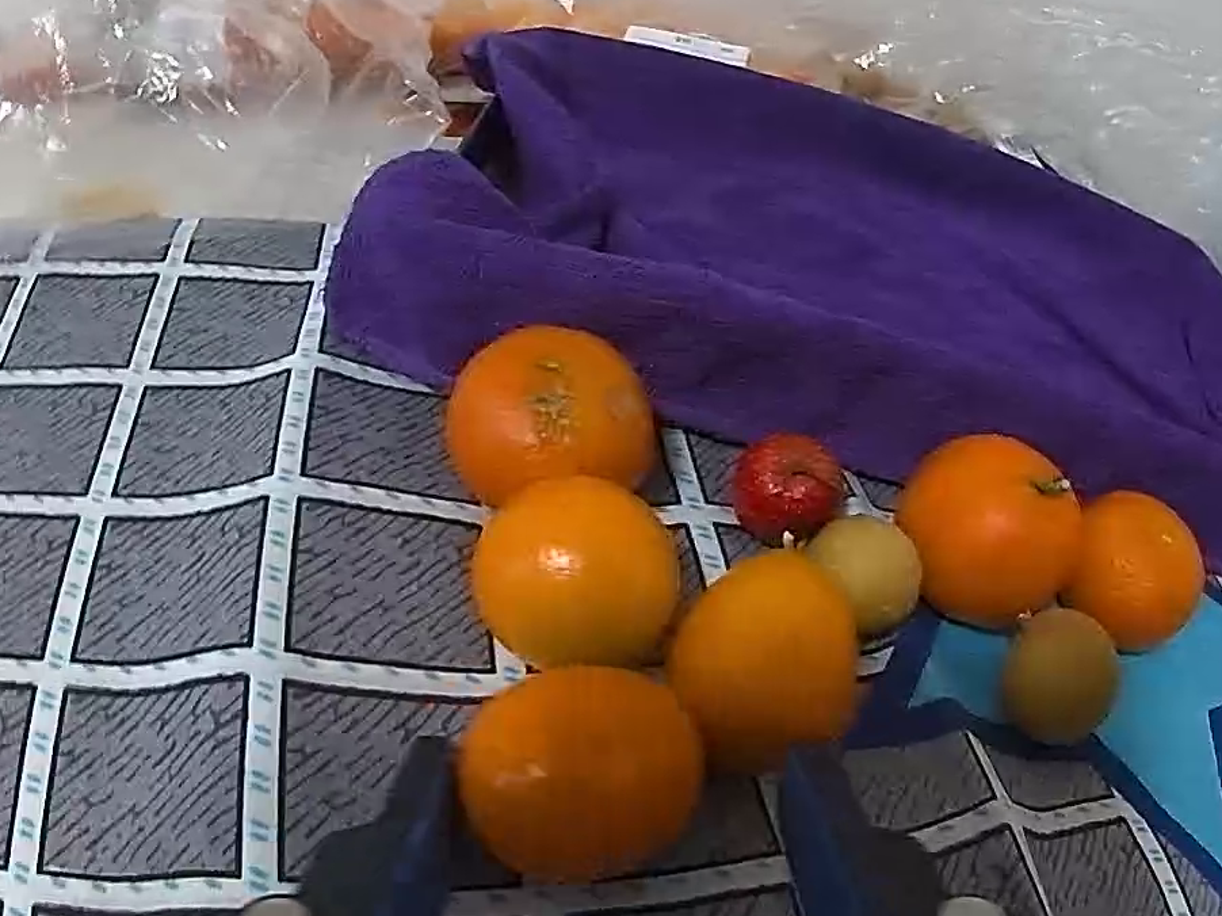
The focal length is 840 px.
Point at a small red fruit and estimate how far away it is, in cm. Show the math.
Pixel: (787, 483)
Endpoints: (730, 493), (843, 482)
Span in the image = sqrt((843 - 730)^2 + (493 - 482)^2) = 114 px
True span ≈ 2.3 cm
Distance from the camera = focal length * true span / span in the image = 840 * 2.3 / 114 = 16.9 cm
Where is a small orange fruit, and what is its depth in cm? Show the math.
Pixel: (577, 770)
Endpoints: (462, 804), (699, 742)
Span in the image = sqrt((699 - 462)^2 + (804 - 742)^2) = 245 px
True span ≈ 3.3 cm
Distance from the camera = focal length * true span / span in the image = 840 * 3.3 / 245 = 11.3 cm
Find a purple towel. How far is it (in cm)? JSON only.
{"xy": [855, 275], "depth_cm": 25.8}
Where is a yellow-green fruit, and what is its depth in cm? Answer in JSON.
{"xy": [1058, 672], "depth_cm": 14.2}
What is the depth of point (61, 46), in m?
0.200
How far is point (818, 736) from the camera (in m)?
0.125
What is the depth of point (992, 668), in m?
0.163
